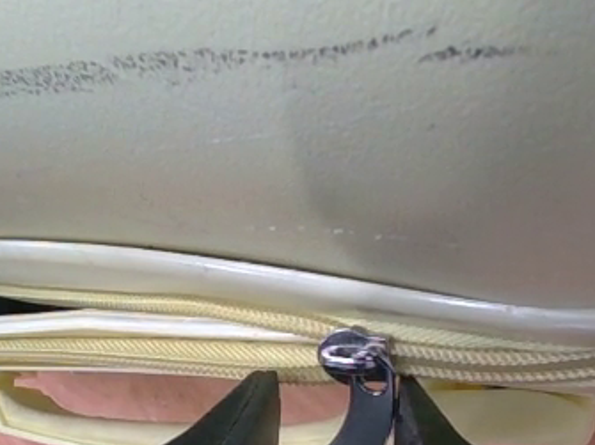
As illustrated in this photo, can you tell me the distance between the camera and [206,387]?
285mm

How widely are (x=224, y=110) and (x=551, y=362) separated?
0.233ft

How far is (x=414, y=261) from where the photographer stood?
110mm

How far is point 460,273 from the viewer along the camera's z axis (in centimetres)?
10.9

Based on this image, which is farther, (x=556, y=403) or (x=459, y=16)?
(x=556, y=403)

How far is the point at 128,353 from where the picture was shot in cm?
15.7

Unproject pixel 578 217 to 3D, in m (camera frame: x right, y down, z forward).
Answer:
(0.035, -0.001, 0.092)

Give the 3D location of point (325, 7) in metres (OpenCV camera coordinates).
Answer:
(0.003, -0.021, 0.076)

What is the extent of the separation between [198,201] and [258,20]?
3.7 centimetres

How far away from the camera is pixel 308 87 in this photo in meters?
0.084

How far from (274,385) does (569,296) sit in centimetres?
5.9

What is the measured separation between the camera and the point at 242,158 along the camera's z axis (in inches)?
3.84

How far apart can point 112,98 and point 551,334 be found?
7.0 centimetres

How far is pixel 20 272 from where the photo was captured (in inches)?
5.91

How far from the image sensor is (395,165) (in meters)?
0.091

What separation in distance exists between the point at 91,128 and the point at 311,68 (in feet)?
0.109

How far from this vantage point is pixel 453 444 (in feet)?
0.328

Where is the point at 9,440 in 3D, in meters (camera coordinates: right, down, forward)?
(-0.123, 0.094, 0.331)

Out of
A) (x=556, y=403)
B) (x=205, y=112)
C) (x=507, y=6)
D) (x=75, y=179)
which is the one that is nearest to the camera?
(x=507, y=6)

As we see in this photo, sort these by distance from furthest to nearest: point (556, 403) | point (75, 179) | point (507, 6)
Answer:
point (556, 403)
point (75, 179)
point (507, 6)

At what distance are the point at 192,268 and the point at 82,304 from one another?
0.042 metres

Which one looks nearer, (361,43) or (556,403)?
(361,43)

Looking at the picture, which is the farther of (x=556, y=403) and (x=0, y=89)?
(x=556, y=403)
